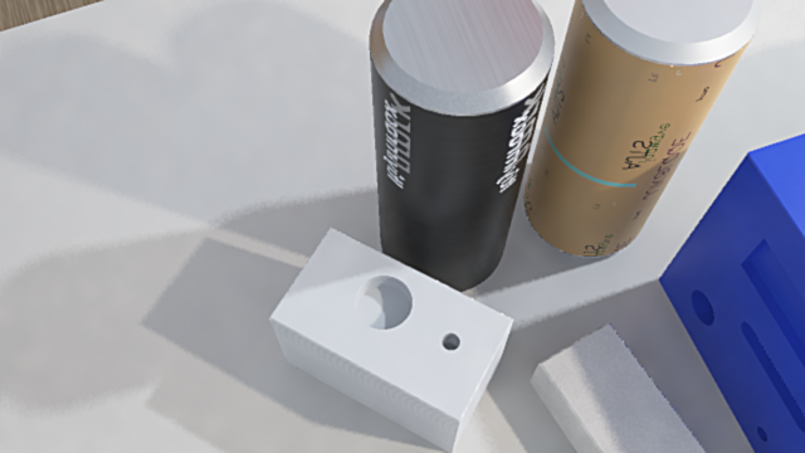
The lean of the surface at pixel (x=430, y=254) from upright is 0°.
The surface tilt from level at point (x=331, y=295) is 0°.
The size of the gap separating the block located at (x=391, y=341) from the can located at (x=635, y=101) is 2 inches.
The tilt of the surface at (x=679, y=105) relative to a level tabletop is 90°.
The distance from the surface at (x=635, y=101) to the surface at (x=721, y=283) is 3 inches.
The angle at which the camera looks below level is 62°.
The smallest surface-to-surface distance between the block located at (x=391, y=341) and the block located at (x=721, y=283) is 3 inches.
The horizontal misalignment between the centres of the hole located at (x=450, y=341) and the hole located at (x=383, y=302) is 1 inch.
